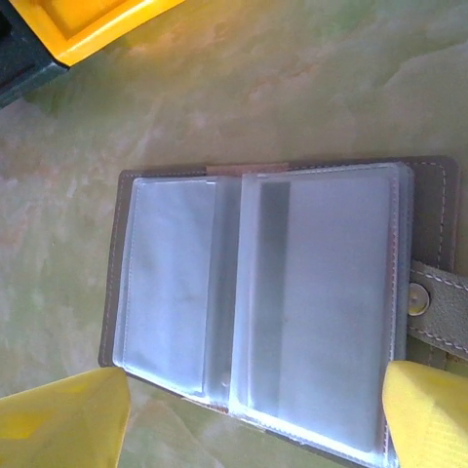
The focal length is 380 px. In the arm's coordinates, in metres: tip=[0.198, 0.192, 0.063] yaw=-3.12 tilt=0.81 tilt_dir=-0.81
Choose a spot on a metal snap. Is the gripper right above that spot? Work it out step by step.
Metal snap: at (418, 299)
Going straight down, the gripper lands at: (328, 355)
Error right in the picture ≈ 0.029 m
Error up in the picture ≈ 0.018 m
Picture right, in the arm's axes = (cos(yaw), sin(yaw)) = (cos(-3.12), sin(-3.12)) = (-1.000, -0.022)
Picture up, in the arm's axes = (-sin(yaw), cos(yaw)) = (0.022, -1.000)
Move = error right × picture right + error up × picture up = 0.029 × (-1.000, -0.022) + 0.018 × (0.022, -1.000) = (-0.029, -0.019) m
Target = tip + move = (0.198, 0.192) + (-0.029, -0.019) = (0.169, 0.173) m
Length of the move = √((-0.029)² + (-0.019)²) = 0.035 m
Lined up (within 0.02 m)? 0.035 ≥ 0.02, so no
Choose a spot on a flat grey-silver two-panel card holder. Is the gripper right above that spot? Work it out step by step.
Flat grey-silver two-panel card holder: at (266, 302)
Going straight down, the gripper lands at: (328, 355)
Error right in the picture ≈ -0.024 m
Error up in the picture ≈ 0.018 m
Picture right, in the arm's axes = (cos(yaw), sin(yaw)) = (cos(-3.12), sin(-3.12)) = (-1.000, -0.022)
Picture up, in the arm's axes = (-sin(yaw), cos(yaw)) = (0.022, -1.000)
Move = error right × picture right + error up × picture up = -0.024 × (-1.000, -0.022) + 0.018 × (0.022, -1.000) = (0.024, -0.017) m
Target = tip + move = (0.198, 0.192) + (0.024, -0.017) = (0.222, 0.175) m
Length of the move = √(0.024² + (-0.017)²) = 0.029 m
Lined up (within 0.02 m)? 0.029 ≥ 0.02, so no
